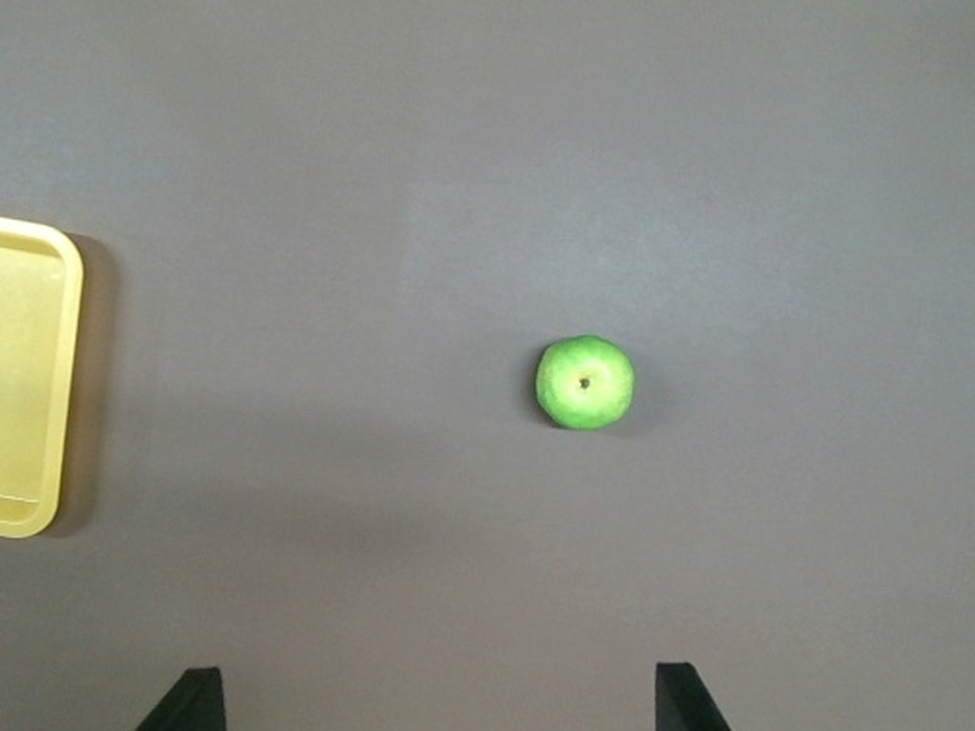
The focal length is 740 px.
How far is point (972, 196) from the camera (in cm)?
61.1
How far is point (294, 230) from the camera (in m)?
0.616
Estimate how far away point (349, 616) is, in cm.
65.5
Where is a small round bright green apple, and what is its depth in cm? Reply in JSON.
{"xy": [584, 375], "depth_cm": 56.5}
